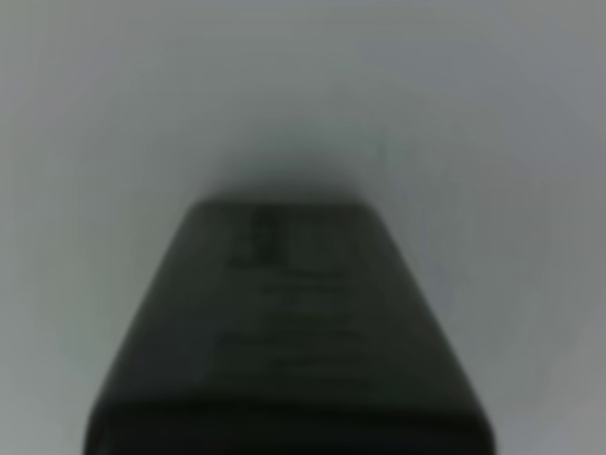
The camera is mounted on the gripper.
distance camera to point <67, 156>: 183mm
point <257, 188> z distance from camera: 187mm
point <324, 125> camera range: 186mm
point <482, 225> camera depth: 191mm
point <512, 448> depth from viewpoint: 199mm
